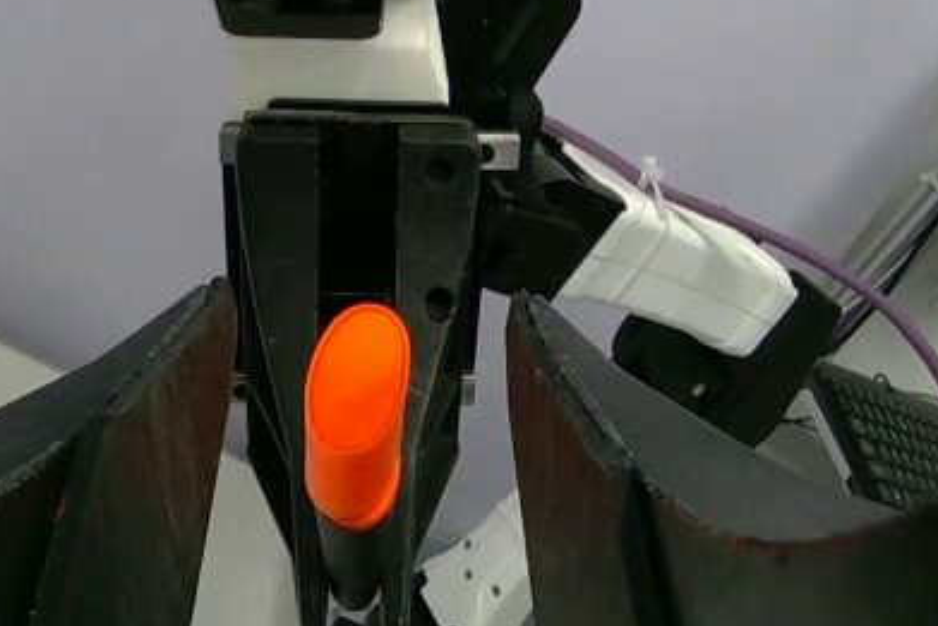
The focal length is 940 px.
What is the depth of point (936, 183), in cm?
80.2
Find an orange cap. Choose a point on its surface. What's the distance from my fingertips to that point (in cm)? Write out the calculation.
Where the fingertips would meet: pixel (369, 310), depth ~ 14.9 cm
Orange cap: pixel (358, 370), depth ~ 14.9 cm
Ahead = object depth - fingertip depth = 14.9 - 14.9 = 0.0 cm
Right of the fingertips ~ -0.2 cm
Down from the fingertips ~ 1.0 cm
Total distance = sqrt(ahead**2 + right**2 + down**2) = sqrt(0.0**2 + (-0.2)**2 + 1.0**2) = 1.0 cm
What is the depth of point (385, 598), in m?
0.210
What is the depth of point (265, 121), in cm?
24.2
